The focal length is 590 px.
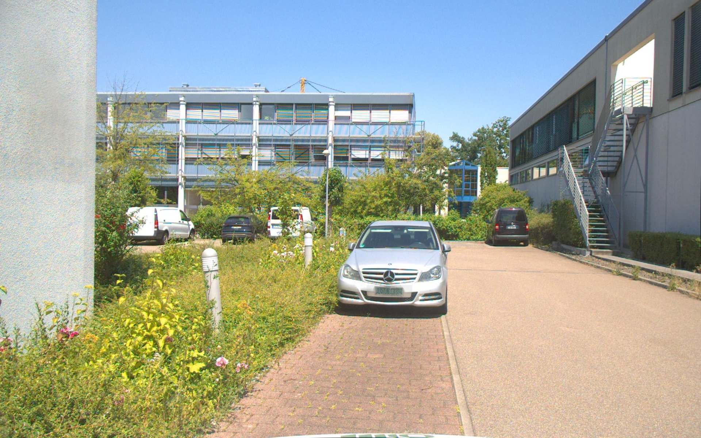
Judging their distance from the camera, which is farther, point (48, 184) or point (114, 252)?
point (114, 252)

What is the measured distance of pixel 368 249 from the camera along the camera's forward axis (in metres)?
10.3

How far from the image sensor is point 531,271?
17.1m

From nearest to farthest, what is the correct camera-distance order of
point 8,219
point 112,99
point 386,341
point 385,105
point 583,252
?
point 386,341
point 8,219
point 583,252
point 112,99
point 385,105

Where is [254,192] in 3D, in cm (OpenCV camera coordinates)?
(-634, -134, 3681)

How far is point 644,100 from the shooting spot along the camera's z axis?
2662cm

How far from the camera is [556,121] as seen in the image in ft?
126

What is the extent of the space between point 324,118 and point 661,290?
41580 mm

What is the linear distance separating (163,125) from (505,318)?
37.7 metres

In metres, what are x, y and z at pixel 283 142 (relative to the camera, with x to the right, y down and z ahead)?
(-5.78, -5.52, 46.52)

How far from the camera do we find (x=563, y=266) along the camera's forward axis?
1894 cm

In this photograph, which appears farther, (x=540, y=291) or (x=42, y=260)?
(x=540, y=291)

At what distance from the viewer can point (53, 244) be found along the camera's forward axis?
31.2 ft

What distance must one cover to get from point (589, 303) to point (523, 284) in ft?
9.42

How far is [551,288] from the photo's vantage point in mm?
13040

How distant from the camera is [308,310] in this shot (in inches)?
332

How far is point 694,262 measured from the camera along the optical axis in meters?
15.8

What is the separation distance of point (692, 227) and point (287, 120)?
32.2 m

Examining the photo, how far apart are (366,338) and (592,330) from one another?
10.6 ft

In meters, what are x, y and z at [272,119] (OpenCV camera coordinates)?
(-7.49, -8.21, 52.67)

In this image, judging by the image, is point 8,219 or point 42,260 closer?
point 8,219

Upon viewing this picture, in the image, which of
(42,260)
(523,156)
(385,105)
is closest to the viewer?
(42,260)

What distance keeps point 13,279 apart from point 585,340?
8.09 metres
